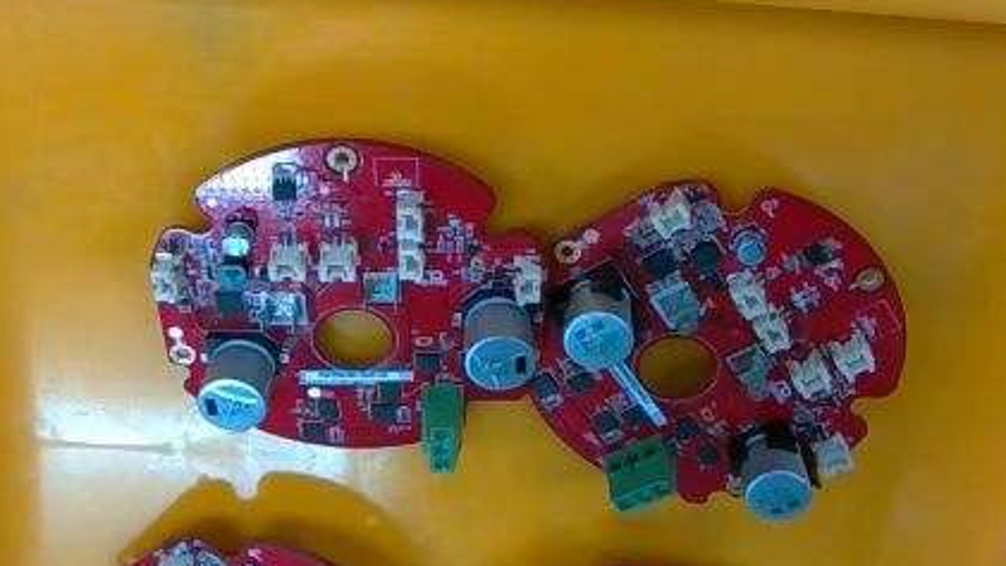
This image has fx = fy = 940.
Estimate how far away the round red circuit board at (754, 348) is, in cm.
23.6
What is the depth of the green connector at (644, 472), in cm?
23.5
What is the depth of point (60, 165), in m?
0.215
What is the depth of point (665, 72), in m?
0.209
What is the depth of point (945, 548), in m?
0.262
